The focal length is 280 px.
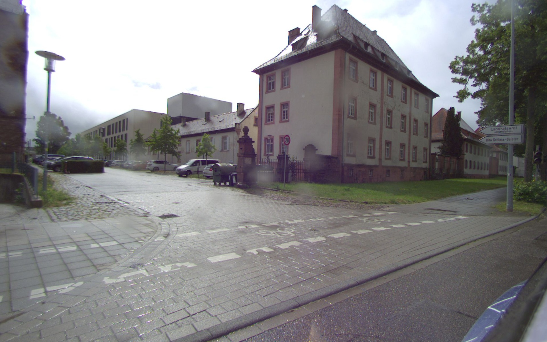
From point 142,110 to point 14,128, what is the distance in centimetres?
3678

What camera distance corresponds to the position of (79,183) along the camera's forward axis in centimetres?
1777

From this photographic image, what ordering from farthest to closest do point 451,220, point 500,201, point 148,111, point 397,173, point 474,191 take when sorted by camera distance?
1. point 148,111
2. point 397,173
3. point 474,191
4. point 500,201
5. point 451,220

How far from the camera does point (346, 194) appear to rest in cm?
1382

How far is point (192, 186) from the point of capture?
1694cm

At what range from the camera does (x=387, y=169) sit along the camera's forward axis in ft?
98.7

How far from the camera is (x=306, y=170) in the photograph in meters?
21.5

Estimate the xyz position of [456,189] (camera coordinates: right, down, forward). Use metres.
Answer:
(12.83, 1.43, 19.44)

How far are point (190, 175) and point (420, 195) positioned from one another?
2195cm

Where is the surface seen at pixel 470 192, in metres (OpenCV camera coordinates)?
(13.64, 1.59, 19.20)

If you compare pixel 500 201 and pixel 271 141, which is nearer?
pixel 500 201

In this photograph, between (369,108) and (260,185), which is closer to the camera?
(260,185)

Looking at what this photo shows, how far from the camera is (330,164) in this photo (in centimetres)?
2294

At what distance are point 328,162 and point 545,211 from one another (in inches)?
519

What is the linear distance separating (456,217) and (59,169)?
35.5m

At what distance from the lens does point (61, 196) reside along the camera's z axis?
10419mm

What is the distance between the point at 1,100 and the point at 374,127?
4132cm

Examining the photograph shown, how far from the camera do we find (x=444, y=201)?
534 inches

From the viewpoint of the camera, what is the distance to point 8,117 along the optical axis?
3249 centimetres

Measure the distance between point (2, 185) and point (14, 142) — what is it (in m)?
13.2

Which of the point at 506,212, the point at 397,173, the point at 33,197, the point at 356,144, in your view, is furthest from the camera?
the point at 397,173

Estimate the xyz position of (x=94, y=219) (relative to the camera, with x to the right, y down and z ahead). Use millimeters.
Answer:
(-4405, 1248, 7097)

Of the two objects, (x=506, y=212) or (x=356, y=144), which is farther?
(x=356, y=144)
